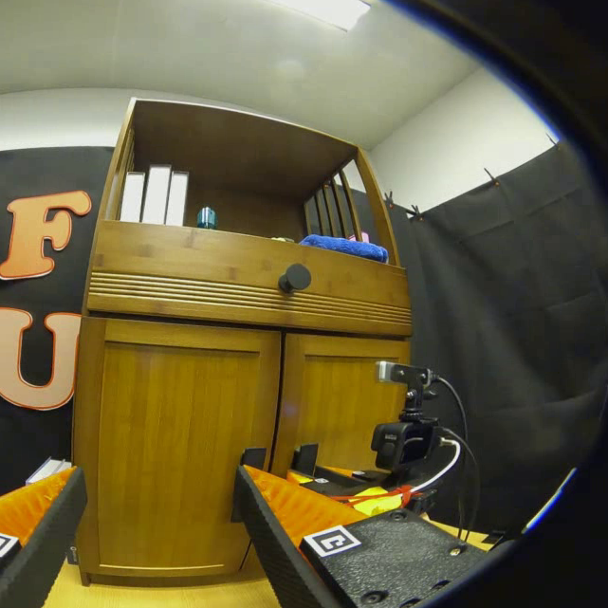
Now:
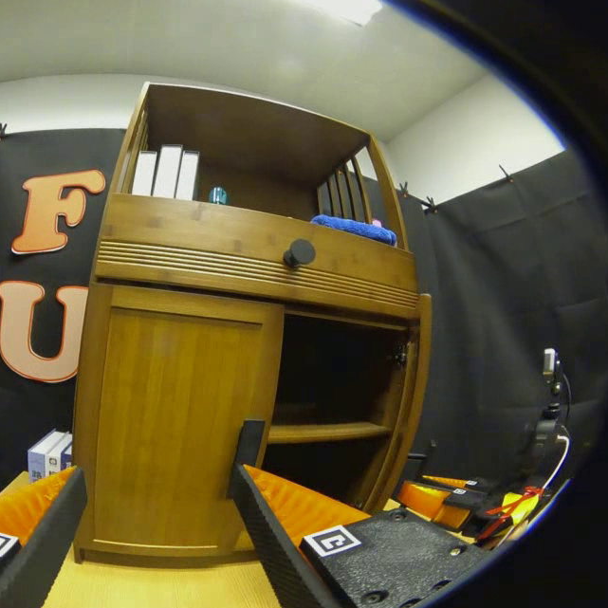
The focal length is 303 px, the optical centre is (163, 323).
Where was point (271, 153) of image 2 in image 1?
[258, 170]
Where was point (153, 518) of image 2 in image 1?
[158, 545]
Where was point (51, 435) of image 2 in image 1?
[48, 464]
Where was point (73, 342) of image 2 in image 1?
[65, 370]
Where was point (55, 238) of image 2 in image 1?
[41, 263]
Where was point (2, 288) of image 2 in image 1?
out of view
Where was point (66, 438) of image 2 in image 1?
[64, 466]
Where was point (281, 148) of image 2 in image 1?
[268, 164]
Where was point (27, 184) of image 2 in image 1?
[11, 206]
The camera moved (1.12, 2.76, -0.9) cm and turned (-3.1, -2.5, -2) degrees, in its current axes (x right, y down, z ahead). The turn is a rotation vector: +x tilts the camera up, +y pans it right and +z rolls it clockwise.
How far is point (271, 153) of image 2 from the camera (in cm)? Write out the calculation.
In image 1: (258, 170)
Lens distortion: too large to triangulate
Estimated depth ~ 71.3 cm
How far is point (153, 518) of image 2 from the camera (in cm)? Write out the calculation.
In image 1: (158, 545)
Lens distortion: too large to triangulate
Estimated depth ~ 38.9 cm
